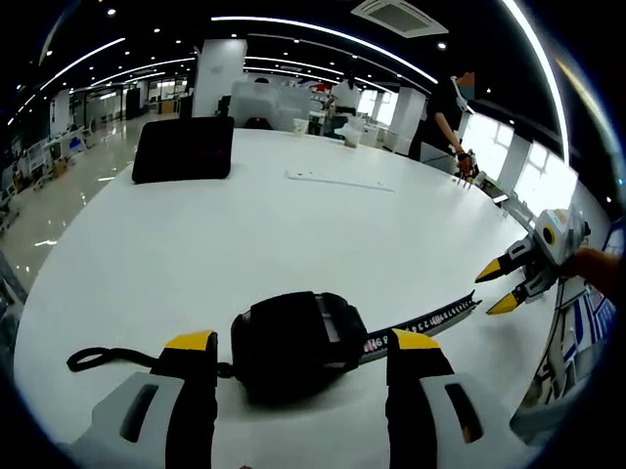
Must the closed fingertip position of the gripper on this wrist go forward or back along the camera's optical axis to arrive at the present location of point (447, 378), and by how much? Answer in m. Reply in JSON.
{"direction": "back", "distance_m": 0.062}

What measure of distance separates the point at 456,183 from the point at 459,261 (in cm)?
106.9

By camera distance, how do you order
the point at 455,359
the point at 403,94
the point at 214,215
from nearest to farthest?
the point at 455,359 < the point at 214,215 < the point at 403,94

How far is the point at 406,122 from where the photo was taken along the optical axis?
15.132ft

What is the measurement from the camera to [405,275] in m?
0.269

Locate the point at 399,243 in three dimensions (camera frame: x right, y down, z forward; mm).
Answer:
(158, 9, 329)

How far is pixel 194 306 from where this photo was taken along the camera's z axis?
0.175 m

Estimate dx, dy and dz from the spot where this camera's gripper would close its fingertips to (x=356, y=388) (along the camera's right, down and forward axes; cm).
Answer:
(3.9, 7.3, 2.6)

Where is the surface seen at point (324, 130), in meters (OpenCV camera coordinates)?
(0.259, -1.652, 2.849)

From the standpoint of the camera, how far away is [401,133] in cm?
476.5

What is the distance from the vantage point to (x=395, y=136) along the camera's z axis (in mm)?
4662

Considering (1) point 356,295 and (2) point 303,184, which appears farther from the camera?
(2) point 303,184

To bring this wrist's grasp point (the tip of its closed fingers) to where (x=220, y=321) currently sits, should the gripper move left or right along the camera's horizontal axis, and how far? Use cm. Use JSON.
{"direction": "left", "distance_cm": 8.5}

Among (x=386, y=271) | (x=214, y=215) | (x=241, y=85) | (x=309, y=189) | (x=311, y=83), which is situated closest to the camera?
(x=386, y=271)

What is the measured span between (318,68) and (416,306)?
271.92 inches

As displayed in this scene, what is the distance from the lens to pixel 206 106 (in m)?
3.354

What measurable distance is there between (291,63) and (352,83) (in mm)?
4054

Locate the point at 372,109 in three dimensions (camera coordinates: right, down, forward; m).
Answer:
(2.054, -4.074, 5.399)

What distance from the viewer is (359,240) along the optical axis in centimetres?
31.3

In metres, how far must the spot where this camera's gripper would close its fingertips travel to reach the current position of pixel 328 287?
0.116

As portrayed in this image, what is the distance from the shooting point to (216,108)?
342.2 cm

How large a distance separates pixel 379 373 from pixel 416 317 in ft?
0.303

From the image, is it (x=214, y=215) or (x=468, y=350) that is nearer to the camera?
(x=468, y=350)

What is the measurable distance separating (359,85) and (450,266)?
22.793 feet

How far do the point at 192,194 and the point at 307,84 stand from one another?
22.045ft

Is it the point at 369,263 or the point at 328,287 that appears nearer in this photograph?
the point at 328,287

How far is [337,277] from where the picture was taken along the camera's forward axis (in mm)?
245
